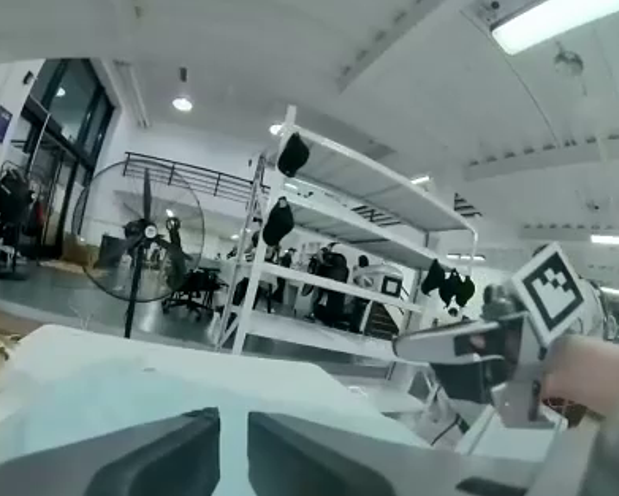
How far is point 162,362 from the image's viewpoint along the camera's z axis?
1.150 feet

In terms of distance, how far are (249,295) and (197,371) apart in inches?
34.50

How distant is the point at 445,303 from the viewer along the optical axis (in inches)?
77.83

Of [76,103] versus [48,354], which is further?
[76,103]

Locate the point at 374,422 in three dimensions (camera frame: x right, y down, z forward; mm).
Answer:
(140, 308, 382)

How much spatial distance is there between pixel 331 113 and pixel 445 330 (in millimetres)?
2497

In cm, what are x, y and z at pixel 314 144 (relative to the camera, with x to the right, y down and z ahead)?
(4.9, -64.2, 152.7)

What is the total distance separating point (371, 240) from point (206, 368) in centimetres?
177.8

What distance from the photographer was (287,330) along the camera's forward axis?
146.6 centimetres

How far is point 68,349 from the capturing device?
24.5 centimetres

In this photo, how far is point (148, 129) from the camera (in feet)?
18.585

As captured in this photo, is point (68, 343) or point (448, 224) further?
point (448, 224)

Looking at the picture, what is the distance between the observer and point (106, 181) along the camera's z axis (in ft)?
3.003

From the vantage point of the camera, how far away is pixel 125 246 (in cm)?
96.2

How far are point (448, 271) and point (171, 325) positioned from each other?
252.9 cm

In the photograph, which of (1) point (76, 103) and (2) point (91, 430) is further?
(1) point (76, 103)

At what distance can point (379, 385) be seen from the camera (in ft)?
7.205
